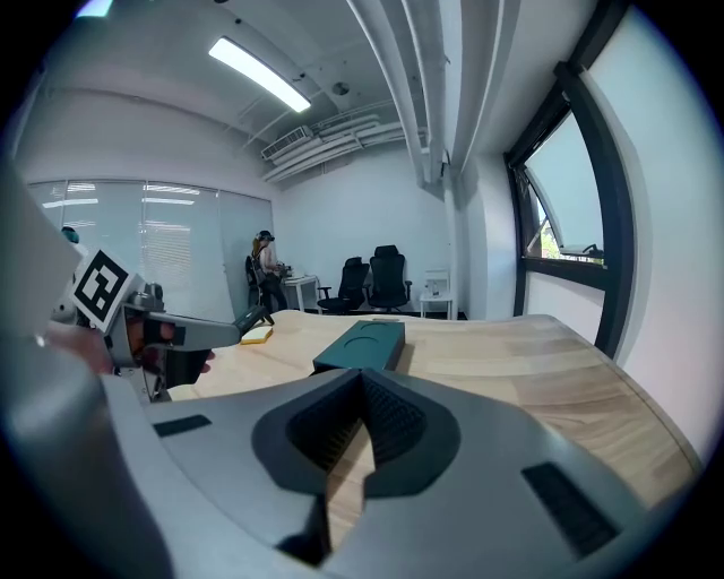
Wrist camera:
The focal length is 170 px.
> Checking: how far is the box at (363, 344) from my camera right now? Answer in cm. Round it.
39 cm
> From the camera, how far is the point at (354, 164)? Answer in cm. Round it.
251 cm
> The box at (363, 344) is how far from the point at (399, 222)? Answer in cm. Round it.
240 cm
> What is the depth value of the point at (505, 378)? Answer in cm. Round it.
27 cm
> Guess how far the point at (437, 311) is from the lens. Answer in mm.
2513 mm
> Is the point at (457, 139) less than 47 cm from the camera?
No
